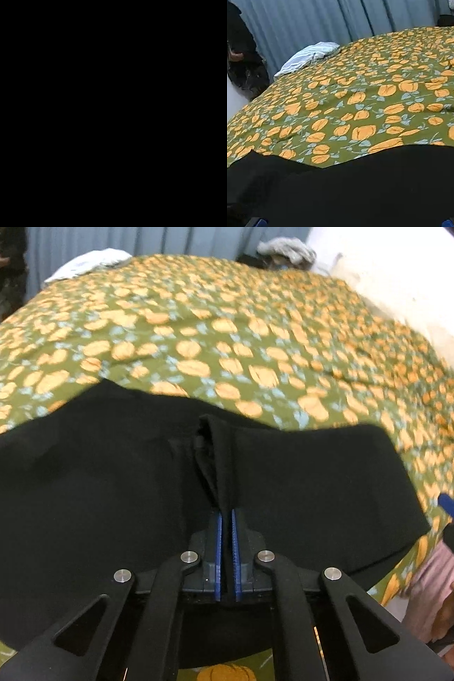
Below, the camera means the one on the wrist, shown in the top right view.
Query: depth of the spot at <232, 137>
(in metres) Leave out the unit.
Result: 0.650
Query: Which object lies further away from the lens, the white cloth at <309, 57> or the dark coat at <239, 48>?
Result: dark coat
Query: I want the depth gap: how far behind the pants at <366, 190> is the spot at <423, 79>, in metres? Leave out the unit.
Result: 0.359
